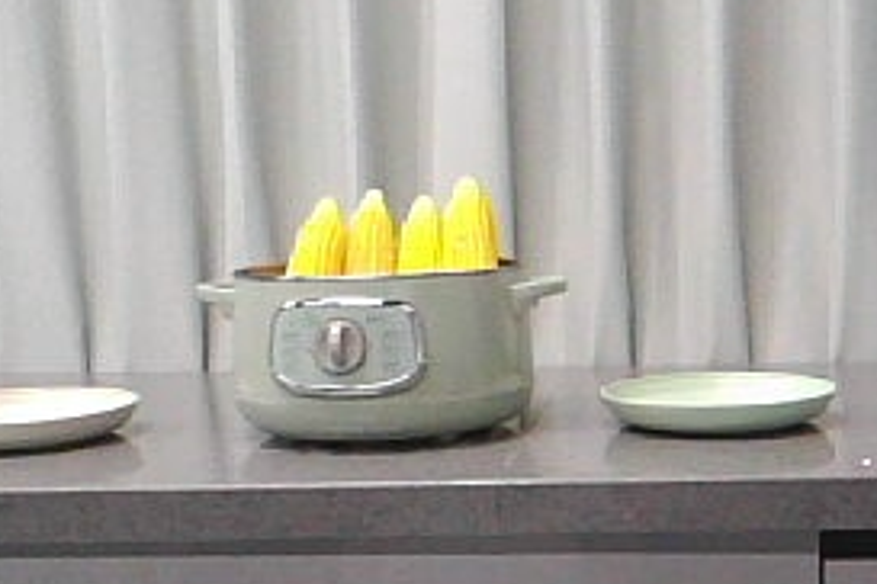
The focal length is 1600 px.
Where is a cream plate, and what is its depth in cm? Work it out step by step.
Location: (663, 402)
Edge pixels: (608, 404), (823, 404)
Apparent size = 823 − 608 = 215 px
True size ≈ 17.0 cm
Distance = focal length × true size ÷ apparent size = 1600 × 17.0 ÷ 215 = 126.5 cm
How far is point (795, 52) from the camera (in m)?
1.650
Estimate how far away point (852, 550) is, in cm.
106.8
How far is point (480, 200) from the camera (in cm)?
135.3
